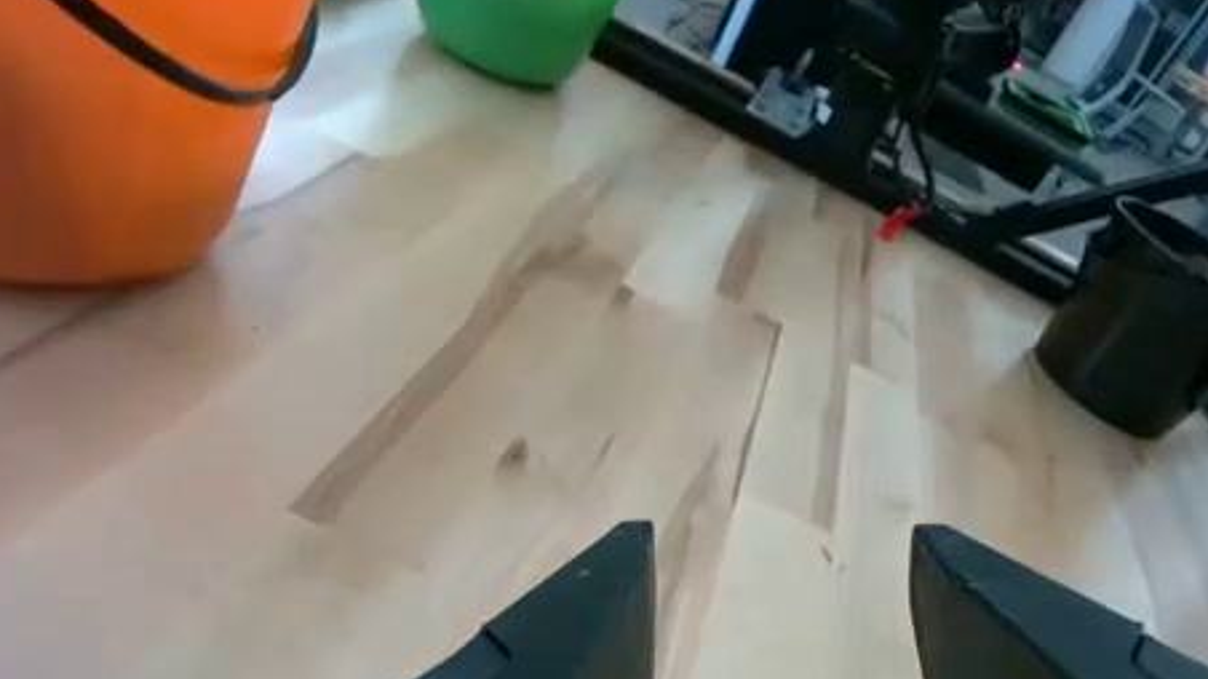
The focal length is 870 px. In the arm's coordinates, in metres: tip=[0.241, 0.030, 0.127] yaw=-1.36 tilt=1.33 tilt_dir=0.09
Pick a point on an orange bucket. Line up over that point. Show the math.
Orange bucket: at (78, 52)
Going straight down, the gripper lands: below the image
Gap right in the image ≈ -0.163 m
Gap up in the image ≈ 0.147 m
Image right, in the arm's axes = (cos(yaw), sin(yaw)) = (cos(-1.36), sin(-1.36)) = (0.209, -0.978)
Image up, in the arm's axes = (-sin(yaw), cos(yaw)) = (0.978, 0.209)
Move = gap right * image right + gap up * image up = -0.163 * (0.209, -0.978) + 0.147 * (0.978, 0.209) = (0.110, 0.190) m
New position = tip + move = (0.241, 0.030) + (0.110, 0.190) = (0.351, 0.220) m
Length of the move = sqrt(0.110^2 + 0.190^2) = 0.220 m
Lined up before the move (within 0.02 m)? 0.220 >= 0.02, so no
